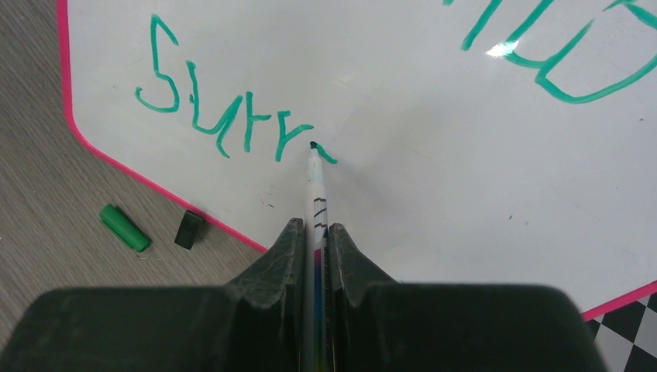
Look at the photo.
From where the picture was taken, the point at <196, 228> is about 9 inches away.
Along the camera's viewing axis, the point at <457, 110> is 6 inches out.
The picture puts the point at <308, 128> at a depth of 7 inches.
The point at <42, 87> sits 10 inches from the camera.
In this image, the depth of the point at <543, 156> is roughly 6 inches.
